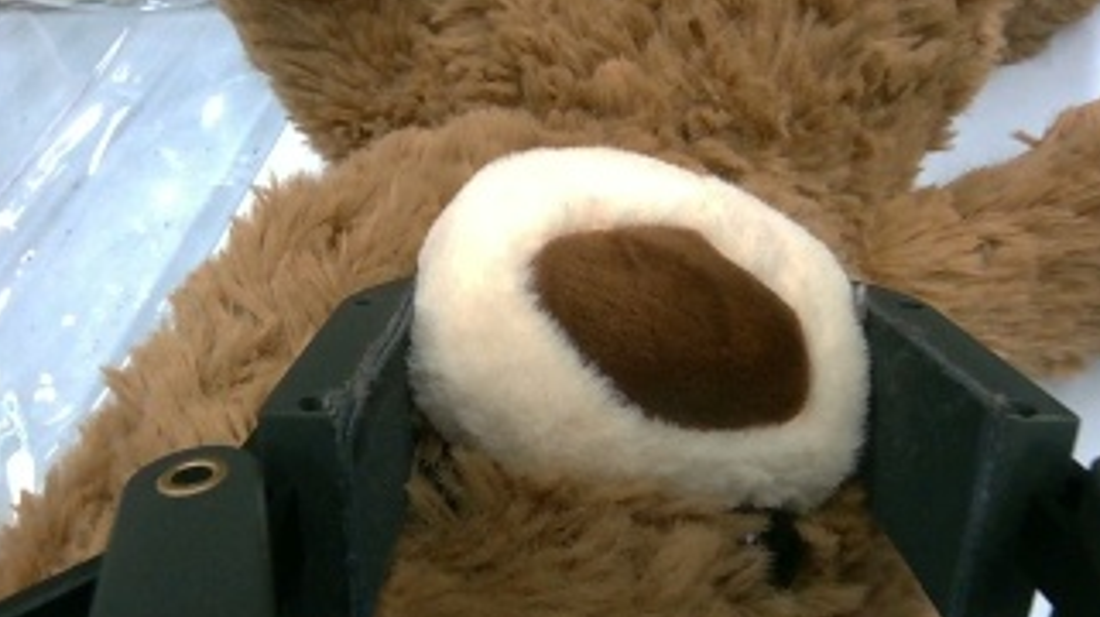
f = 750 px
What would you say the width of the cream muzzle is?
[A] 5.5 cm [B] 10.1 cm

[A]

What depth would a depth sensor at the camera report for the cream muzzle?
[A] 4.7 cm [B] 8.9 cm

[B]

